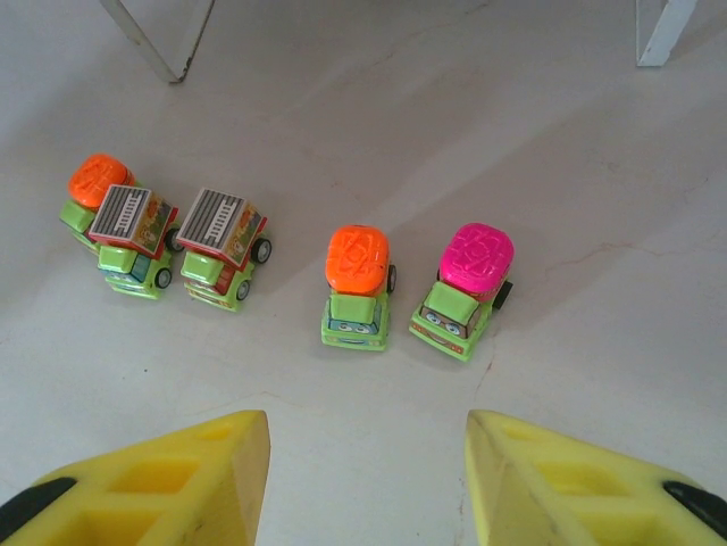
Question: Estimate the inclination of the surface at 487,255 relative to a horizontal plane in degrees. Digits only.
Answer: 4

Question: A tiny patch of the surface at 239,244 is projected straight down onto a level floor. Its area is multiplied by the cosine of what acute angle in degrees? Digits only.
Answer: 90

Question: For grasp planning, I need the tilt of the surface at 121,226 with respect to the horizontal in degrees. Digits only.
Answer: 0

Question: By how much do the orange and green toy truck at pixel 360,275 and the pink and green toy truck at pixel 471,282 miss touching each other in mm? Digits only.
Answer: 9

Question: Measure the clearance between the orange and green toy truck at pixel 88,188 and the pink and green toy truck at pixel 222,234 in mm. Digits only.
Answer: 53

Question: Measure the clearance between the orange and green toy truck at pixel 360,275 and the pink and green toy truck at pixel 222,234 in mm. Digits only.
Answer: 44

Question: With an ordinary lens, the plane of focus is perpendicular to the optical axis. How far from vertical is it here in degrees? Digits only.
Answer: 66

